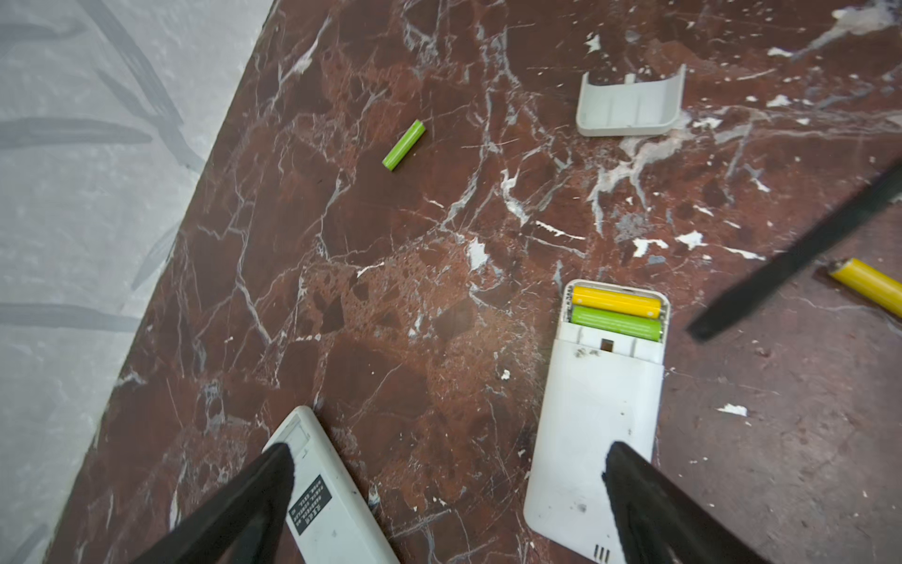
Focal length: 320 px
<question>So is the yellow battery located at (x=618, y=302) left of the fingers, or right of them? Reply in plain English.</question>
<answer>I'm going with right.</answer>
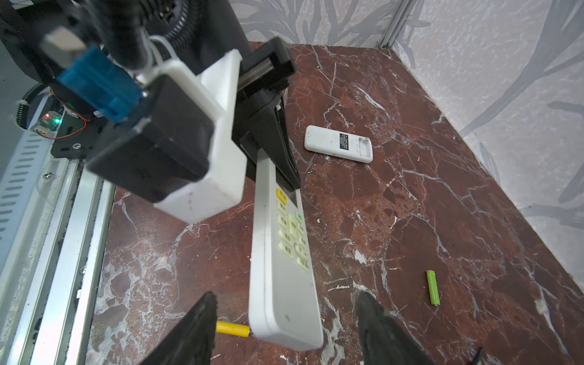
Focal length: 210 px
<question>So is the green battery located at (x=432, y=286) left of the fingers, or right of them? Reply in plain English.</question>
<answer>I'm going with right.</answer>
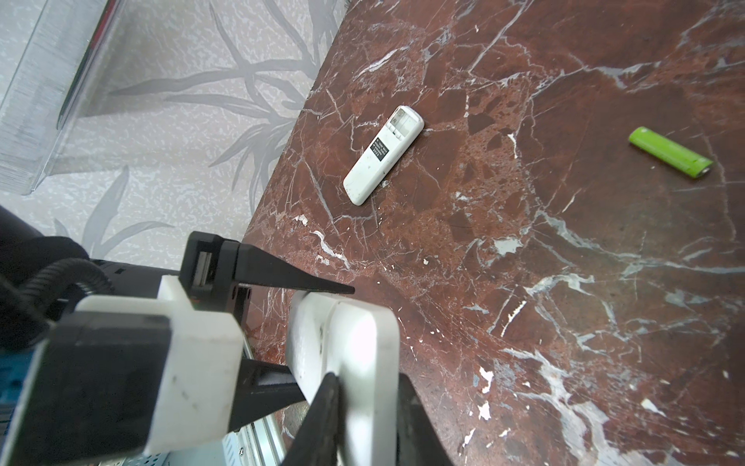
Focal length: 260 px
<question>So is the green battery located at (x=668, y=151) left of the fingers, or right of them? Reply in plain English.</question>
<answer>I'm going with right.</answer>
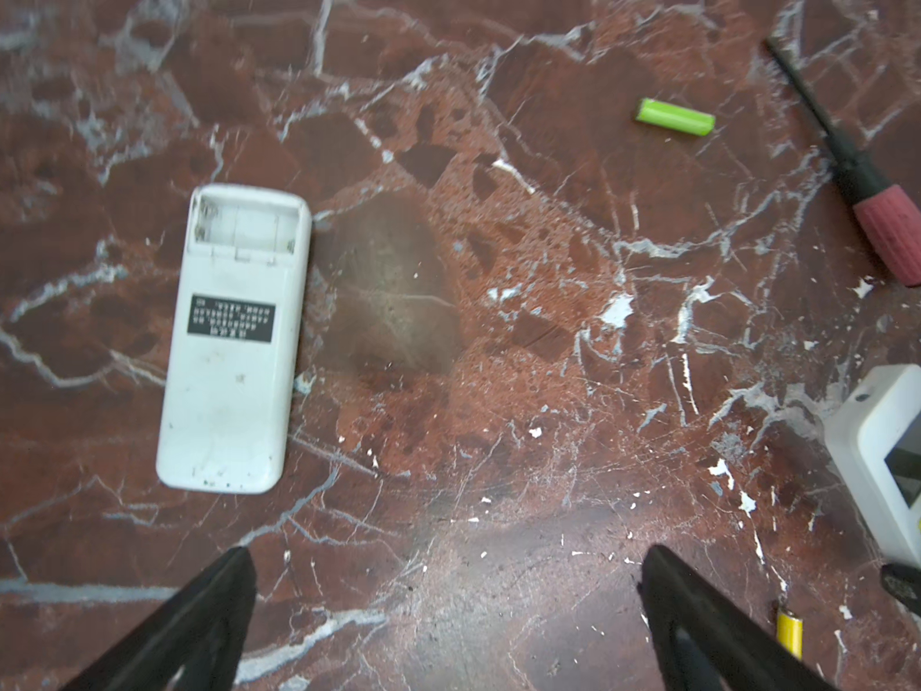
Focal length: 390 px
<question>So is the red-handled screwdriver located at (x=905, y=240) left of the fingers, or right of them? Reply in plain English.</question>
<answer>I'm going with right.</answer>
